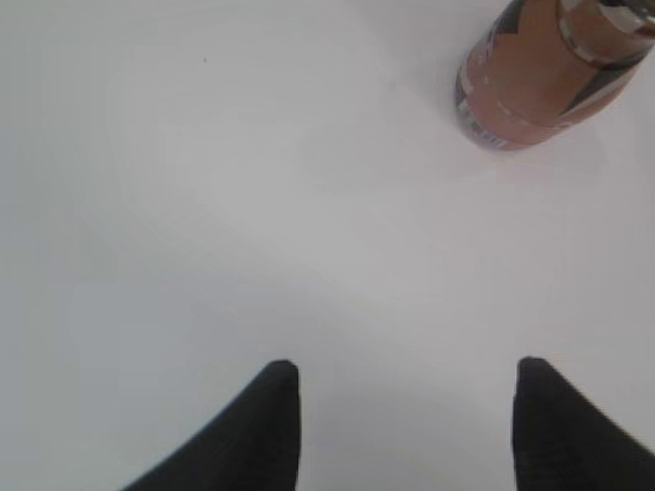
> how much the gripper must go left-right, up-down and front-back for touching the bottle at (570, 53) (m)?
Right 0.056 m / up 0.059 m / forward 0.115 m
